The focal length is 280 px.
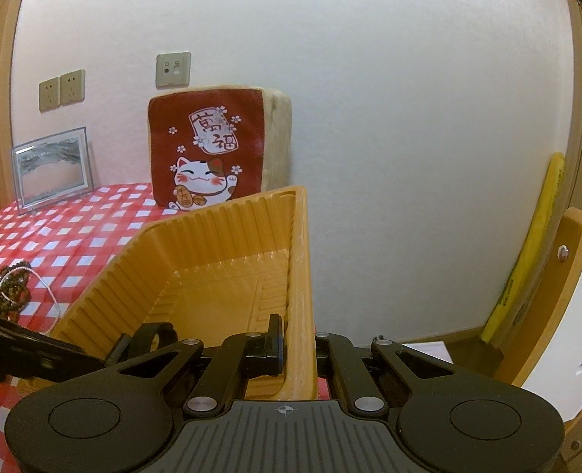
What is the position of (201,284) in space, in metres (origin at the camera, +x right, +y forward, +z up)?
(-0.098, 0.300, -0.052)

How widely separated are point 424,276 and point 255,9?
1.017 m

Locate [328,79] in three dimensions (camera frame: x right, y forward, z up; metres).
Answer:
(0.094, 0.626, 0.390)

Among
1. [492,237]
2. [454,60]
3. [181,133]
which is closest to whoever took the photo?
[181,133]

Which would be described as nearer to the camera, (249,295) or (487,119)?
(249,295)

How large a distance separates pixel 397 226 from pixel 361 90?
1.422 feet

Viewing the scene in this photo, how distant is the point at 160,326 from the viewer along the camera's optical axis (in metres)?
0.192

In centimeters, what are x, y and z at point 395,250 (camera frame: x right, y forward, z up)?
(34.7, 90.0, -4.3)

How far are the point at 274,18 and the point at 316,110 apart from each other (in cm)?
26.6

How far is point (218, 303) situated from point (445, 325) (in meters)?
1.263

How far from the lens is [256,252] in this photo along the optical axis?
326 mm

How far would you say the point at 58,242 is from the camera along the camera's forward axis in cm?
37.6

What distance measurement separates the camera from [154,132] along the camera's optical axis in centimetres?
46.0

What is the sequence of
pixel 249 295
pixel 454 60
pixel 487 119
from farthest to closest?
pixel 487 119 → pixel 454 60 → pixel 249 295

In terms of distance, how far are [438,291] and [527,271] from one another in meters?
0.524

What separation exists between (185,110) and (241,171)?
152 millimetres

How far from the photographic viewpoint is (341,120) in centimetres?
68.1

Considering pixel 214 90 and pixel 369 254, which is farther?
pixel 369 254

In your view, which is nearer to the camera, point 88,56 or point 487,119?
point 88,56

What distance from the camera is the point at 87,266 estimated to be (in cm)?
32.9

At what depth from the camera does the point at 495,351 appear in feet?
3.846

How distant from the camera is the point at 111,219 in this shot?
462mm

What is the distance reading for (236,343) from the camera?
0.091m
